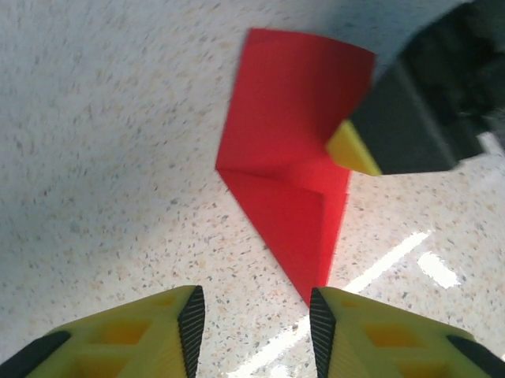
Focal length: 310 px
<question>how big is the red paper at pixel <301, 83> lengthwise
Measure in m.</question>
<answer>It comes to about 0.162 meters.</answer>
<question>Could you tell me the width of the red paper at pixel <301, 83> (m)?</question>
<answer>It measures about 0.097 meters.</answer>
